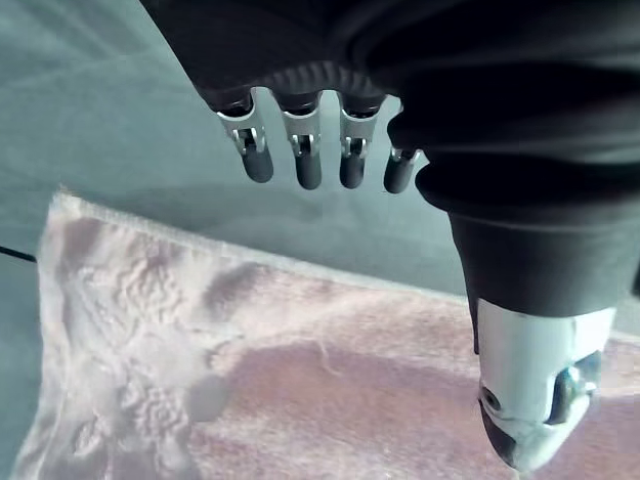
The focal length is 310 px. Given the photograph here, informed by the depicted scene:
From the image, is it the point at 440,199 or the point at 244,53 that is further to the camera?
the point at 244,53

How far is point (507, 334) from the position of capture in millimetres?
74

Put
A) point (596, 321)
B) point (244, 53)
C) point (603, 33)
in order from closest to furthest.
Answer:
point (603, 33) < point (596, 321) < point (244, 53)

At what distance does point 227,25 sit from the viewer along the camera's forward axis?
0.080 m

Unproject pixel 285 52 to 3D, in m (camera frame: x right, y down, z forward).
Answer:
(-0.009, -0.049, 0.083)

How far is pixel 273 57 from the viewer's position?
0.283 ft

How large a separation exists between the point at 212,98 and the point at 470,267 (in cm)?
9.9

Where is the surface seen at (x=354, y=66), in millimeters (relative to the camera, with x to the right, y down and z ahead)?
(9, -42, 77)

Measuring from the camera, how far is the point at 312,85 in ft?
0.317

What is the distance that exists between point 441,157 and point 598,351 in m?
0.061

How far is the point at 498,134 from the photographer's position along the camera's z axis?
0.051 meters

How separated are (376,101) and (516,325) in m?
0.096

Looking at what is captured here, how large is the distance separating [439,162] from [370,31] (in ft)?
0.097

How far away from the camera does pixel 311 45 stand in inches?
3.10

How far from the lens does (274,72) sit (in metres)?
0.090

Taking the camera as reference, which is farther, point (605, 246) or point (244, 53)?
point (244, 53)

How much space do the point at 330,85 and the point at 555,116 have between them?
6.5 centimetres

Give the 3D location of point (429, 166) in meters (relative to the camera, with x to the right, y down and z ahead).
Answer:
(0.025, -0.017, 0.070)

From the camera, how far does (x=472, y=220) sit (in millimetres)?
61

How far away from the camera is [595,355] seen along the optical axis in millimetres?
73

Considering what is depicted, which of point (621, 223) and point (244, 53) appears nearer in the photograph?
point (621, 223)

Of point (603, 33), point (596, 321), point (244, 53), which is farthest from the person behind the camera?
point (244, 53)

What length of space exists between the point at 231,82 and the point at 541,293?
99 mm
